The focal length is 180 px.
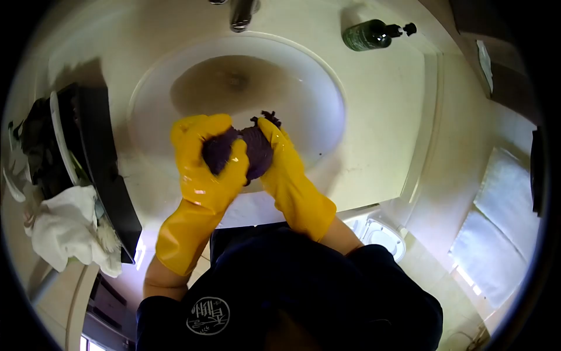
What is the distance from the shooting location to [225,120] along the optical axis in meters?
0.202

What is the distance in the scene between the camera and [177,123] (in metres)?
0.184

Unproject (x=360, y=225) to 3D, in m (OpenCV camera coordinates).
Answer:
(0.685, 0.412, 1.202)

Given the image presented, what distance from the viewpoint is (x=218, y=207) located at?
206 millimetres

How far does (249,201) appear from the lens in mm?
419

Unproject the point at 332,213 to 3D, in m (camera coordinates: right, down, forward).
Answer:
(0.104, 0.071, 0.287)

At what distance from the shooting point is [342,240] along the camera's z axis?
0.951 ft

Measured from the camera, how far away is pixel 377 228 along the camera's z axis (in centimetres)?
110.0

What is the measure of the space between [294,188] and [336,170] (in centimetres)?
21.2

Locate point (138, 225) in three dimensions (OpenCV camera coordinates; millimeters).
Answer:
(-340, 139, 357)

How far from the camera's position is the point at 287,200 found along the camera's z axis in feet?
0.947

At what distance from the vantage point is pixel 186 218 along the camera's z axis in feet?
0.695

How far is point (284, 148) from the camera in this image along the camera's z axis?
27.5cm
